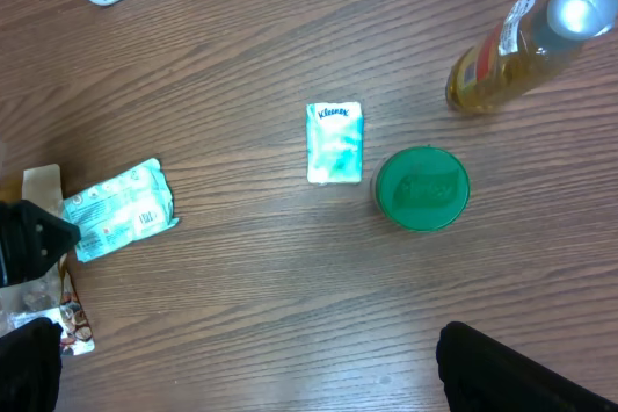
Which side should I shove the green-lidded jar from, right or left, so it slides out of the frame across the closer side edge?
Left
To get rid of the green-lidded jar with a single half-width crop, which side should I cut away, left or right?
Right
